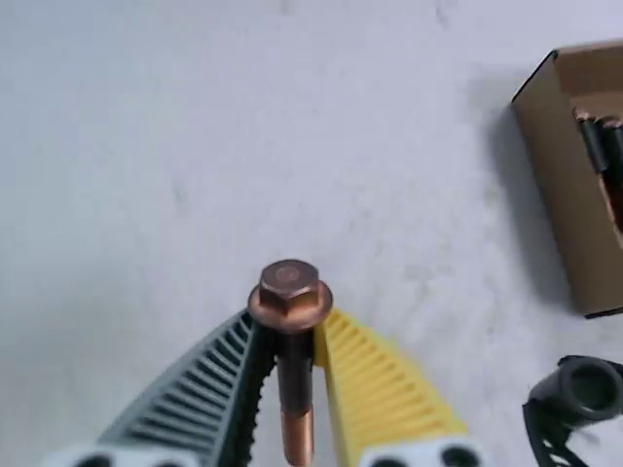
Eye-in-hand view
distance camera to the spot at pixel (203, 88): 29.0 centimeters
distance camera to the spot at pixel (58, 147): 27.2 centimeters
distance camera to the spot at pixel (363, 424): 8.2 centimeters
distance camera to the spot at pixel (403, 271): 26.3 centimeters
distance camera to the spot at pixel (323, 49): 30.3 centimeters
